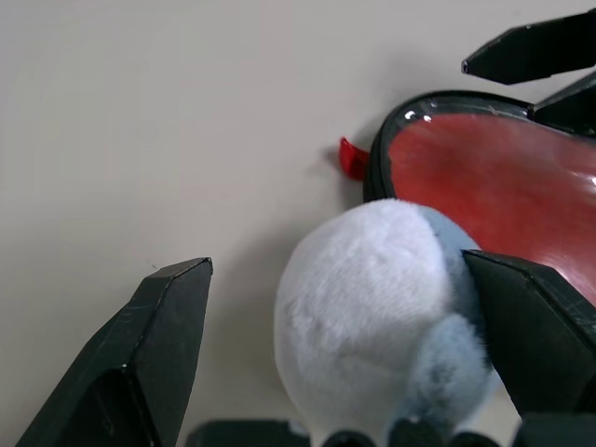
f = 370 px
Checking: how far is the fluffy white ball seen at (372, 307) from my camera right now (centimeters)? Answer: approx. 8.8 cm
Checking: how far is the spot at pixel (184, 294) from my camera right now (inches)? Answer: approx. 3.2 in
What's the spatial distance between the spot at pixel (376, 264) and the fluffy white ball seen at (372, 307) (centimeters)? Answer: approx. 1.1 cm
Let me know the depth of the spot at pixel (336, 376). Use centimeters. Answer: approx. 8.7 cm
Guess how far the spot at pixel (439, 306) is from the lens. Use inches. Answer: approx. 3.3 in
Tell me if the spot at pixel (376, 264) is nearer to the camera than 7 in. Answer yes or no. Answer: yes
